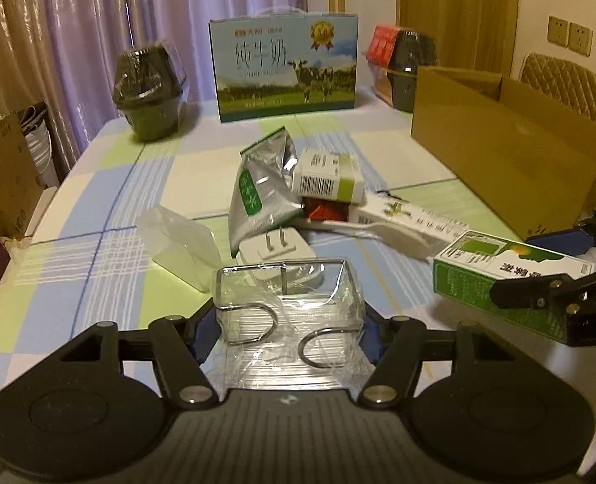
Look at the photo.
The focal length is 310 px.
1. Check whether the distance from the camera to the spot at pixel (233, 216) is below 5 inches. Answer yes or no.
no
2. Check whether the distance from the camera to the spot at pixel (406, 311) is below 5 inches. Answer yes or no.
no
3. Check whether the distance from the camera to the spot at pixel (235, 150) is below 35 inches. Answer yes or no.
yes
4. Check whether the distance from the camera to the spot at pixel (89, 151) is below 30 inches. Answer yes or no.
yes
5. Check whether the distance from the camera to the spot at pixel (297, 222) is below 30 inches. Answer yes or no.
yes
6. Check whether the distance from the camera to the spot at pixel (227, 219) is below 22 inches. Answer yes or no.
yes
